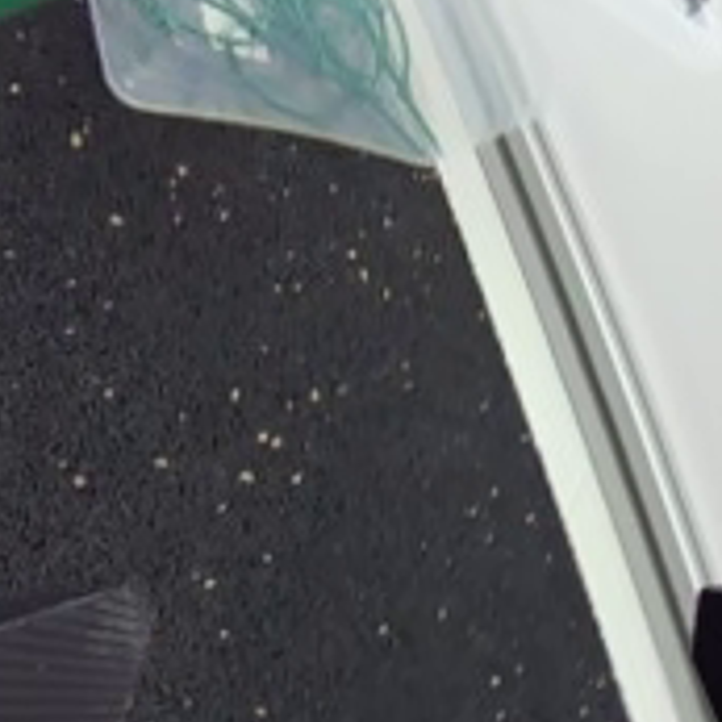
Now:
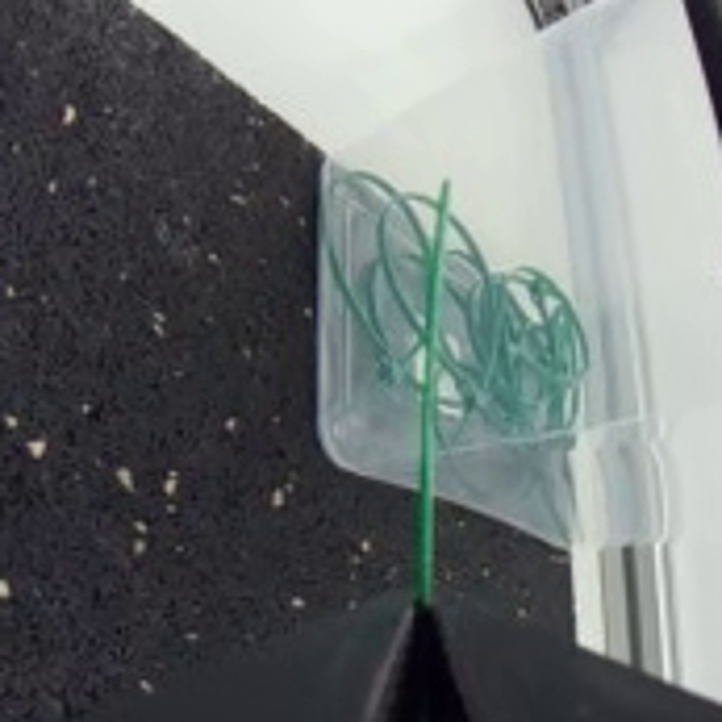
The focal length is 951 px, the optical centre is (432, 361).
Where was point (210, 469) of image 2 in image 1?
[2, 124]
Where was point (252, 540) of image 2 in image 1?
[57, 173]
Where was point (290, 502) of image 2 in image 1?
[90, 141]
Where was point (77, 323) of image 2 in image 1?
out of view
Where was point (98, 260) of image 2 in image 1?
out of view
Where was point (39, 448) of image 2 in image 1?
out of view
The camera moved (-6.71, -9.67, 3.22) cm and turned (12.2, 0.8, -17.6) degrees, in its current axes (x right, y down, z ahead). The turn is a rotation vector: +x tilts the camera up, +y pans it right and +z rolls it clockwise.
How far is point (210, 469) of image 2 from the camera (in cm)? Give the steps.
In image 1: (2, 124)
Lens distortion: too large to triangulate
Estimated depth: about 29.3 cm
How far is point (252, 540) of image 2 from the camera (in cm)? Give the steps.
In image 1: (57, 173)
Lens distortion: too large to triangulate
Estimated depth: about 30.3 cm
